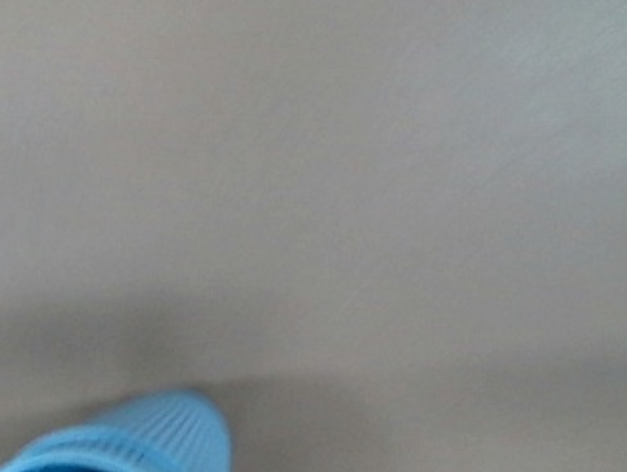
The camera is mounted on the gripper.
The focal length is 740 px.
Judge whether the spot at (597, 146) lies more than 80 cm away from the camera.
No.
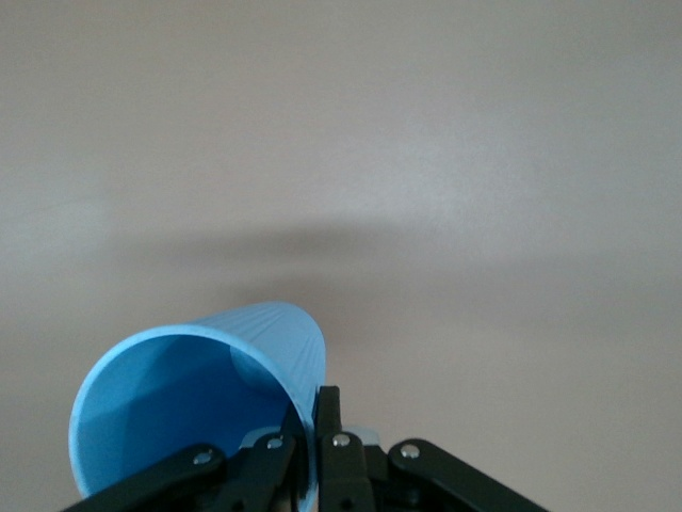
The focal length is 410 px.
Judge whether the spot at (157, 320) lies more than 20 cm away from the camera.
Yes.
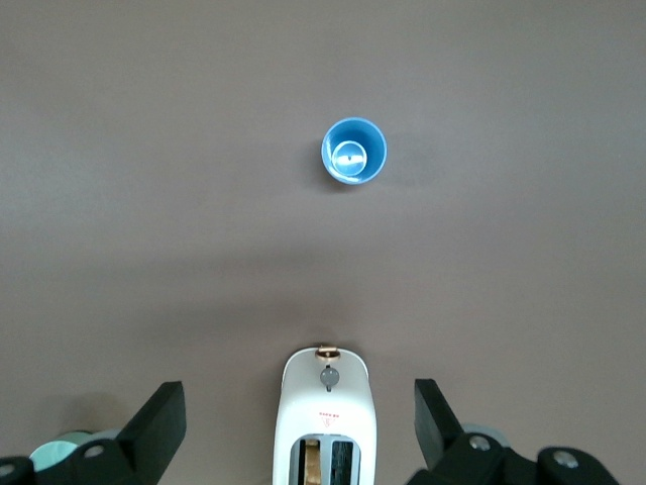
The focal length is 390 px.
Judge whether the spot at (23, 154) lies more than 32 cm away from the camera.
Yes.
